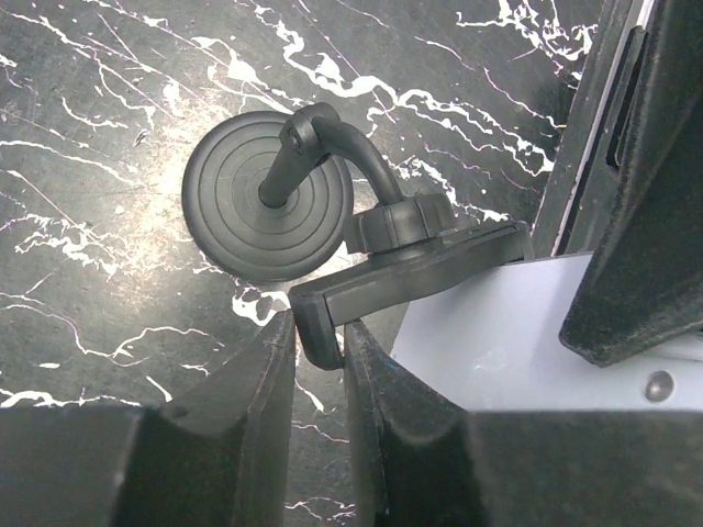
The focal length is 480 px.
pixel (557, 126) farther than pixel (115, 112) by: 11 centimetres
pixel (189, 332) depth: 30 centimetres
spatial distance pixel (189, 332) to pixel (235, 326): 3 centimetres
measured depth of pixel (235, 326): 31 centimetres
